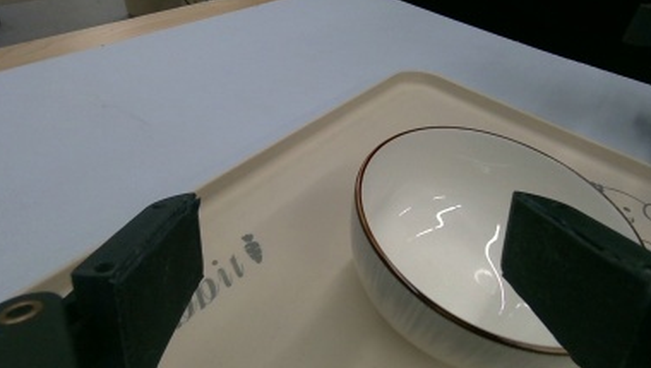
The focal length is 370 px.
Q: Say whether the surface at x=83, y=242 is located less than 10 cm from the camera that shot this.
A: No.
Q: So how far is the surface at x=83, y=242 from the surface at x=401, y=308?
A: 16.9 cm.
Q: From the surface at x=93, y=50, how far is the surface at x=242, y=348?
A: 32.4 cm.
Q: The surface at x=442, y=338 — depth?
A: 12.3 cm.
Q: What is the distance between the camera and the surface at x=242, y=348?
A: 16.3 cm.
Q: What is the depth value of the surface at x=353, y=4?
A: 51.2 cm.
